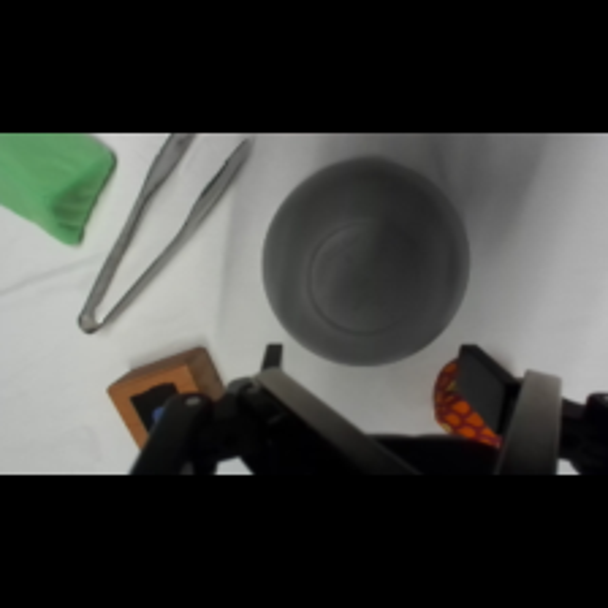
(1) If I push the orange ball from its left side, will it move toward the centre or away from the centre of the photo? Return JSON.
Solution: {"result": "away from the centre"}
(2) For a person standing where the camera is and facing the same way, which hand, right or left, is farther from the orange ball? Return JSON.
Solution: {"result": "left"}
